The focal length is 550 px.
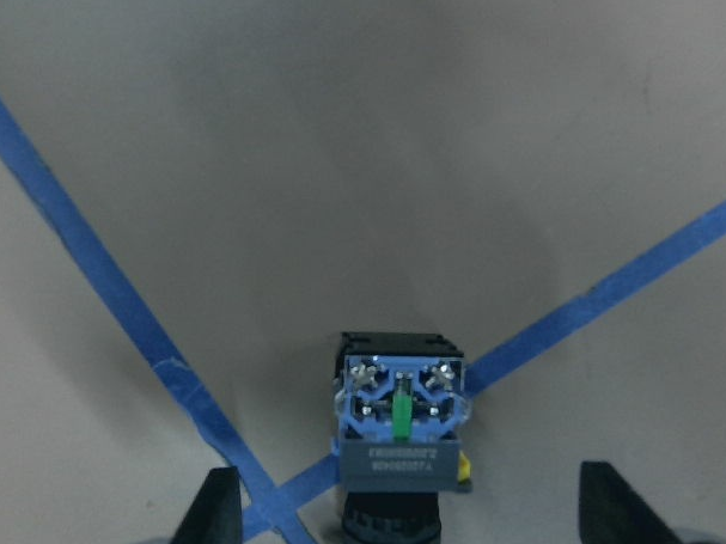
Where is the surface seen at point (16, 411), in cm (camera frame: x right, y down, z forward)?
(-10.7, 4.3, 17.0)

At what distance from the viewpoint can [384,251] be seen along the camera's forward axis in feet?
0.569

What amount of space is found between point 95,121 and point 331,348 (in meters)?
0.097

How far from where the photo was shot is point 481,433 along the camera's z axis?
0.603ft

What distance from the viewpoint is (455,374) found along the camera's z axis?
152mm

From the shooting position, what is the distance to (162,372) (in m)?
0.172

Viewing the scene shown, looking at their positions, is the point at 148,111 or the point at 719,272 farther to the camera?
the point at 719,272

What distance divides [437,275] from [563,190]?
0.048m

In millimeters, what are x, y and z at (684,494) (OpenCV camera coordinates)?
(113, 78, 193)

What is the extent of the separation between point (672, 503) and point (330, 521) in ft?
0.393

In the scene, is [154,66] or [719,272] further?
[719,272]

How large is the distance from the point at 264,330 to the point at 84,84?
8.9cm

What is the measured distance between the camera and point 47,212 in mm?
163

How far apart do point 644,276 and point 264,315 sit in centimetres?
12.4

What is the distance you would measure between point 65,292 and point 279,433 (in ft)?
0.257

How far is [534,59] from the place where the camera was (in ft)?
0.559

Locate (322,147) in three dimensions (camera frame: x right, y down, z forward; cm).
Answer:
(-1.2, -3.8, 16.8)

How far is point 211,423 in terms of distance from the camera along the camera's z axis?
0.175 meters

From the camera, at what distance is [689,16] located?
173 mm

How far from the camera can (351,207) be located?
0.171m
